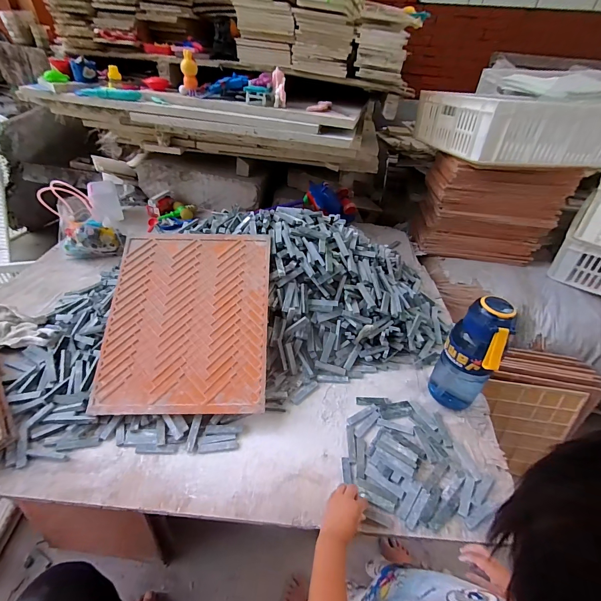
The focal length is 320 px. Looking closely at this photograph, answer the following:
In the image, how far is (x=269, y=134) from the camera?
0.834 m

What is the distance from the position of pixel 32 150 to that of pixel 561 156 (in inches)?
69.54

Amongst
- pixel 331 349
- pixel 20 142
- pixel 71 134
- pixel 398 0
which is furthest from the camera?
pixel 398 0

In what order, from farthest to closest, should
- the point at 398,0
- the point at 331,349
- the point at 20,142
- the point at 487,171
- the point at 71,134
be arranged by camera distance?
the point at 398,0
the point at 71,134
the point at 20,142
the point at 487,171
the point at 331,349

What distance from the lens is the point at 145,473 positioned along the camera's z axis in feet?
1.697

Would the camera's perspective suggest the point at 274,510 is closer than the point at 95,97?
Yes

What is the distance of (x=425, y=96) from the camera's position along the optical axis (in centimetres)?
101.2

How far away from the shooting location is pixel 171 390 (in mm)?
575

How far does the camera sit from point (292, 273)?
0.676 metres

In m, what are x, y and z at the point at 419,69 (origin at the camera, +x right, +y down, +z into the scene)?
(0.777, -1.506, 2.060)

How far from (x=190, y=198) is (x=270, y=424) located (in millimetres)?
952

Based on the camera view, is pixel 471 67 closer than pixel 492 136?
No

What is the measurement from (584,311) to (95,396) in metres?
1.287

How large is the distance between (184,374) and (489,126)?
87.9cm

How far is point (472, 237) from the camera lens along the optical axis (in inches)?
41.14

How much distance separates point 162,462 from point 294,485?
22.4 cm

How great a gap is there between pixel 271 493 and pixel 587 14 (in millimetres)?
2562

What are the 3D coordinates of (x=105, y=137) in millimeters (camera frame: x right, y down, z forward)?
(-768, -642, 1242)

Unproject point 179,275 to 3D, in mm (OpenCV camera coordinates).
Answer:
(-253, -53, 661)

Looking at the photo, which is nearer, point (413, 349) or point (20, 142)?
point (413, 349)

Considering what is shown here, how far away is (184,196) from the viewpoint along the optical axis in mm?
1190

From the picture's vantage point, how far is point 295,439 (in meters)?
0.562

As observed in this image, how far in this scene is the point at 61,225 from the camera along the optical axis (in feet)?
2.900
